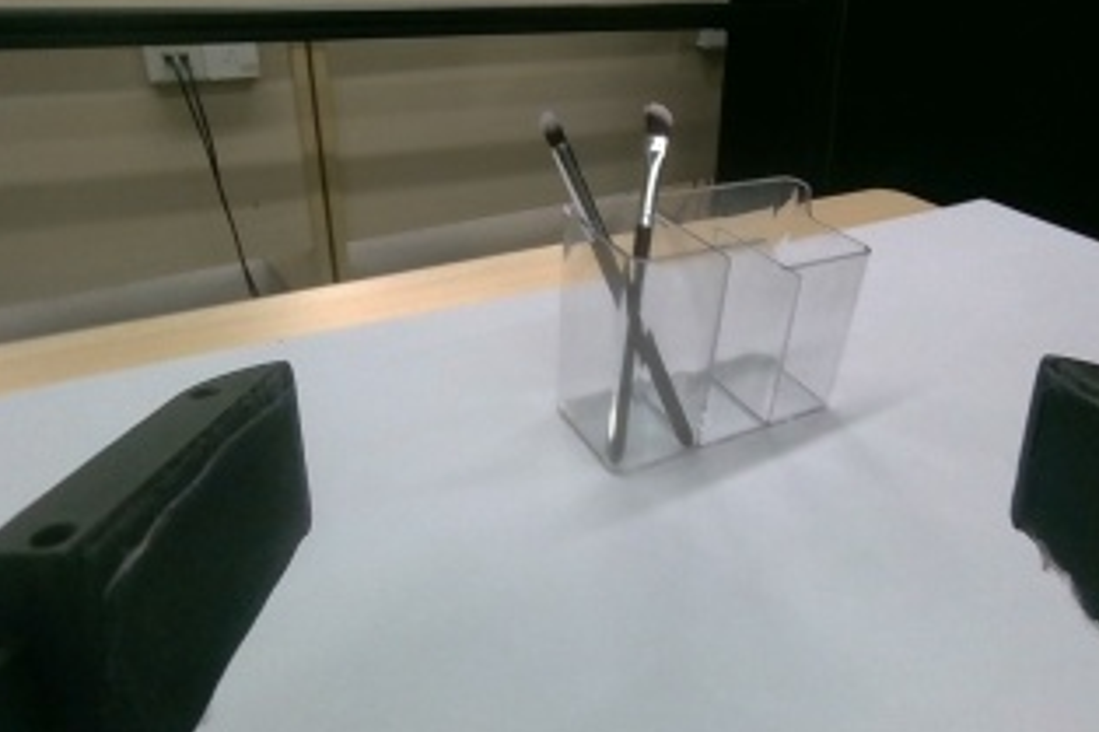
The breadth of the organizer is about 13 centimeters.
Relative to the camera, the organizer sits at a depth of 30 centimeters.
